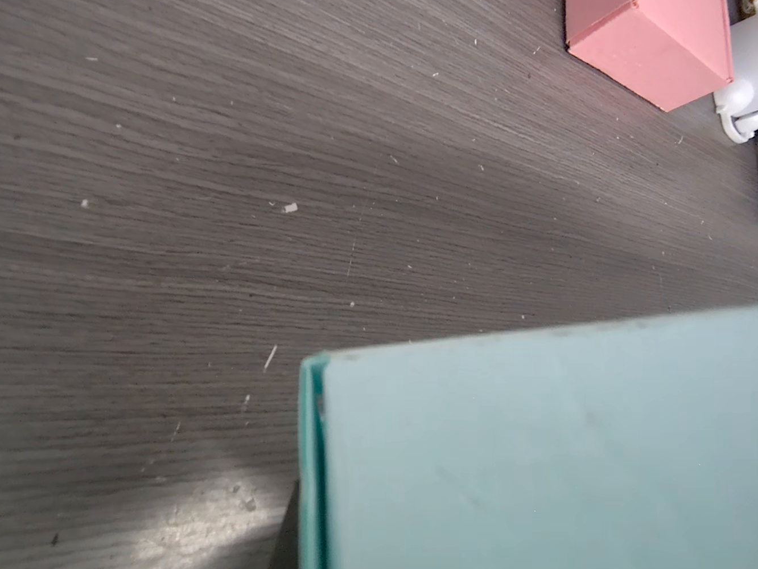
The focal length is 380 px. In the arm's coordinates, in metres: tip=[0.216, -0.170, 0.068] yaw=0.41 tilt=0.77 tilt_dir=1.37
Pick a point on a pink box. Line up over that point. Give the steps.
Pink box: at (649, 25)
Spot straight below the gripper: (254, 449)
Offset right in the picture ≈ 0.241 m
Offset up in the picture ≈ 0.223 m
Picture right, in the arm's axes = (cos(yaw), sin(yaw)) = (cos(0.41), sin(0.41)) = (0.917, 0.399)
Picture up, in the arm's axes = (-sin(yaw), cos(yaw)) = (-0.399, 0.917)
Move = offset right · picture right + offset up · picture up = 0.241 · (0.917, 0.399) + 0.223 · (-0.399, 0.917) = (0.132, 0.301) m
Goal = tip + move = (0.216, -0.170) + (0.132, 0.301) = (0.348, 0.131) m
Length of the move = √(0.132² + 0.301²) = 0.329 m
Lined up before the move (within 0.02 m)? 0.329 ≥ 0.02, so no
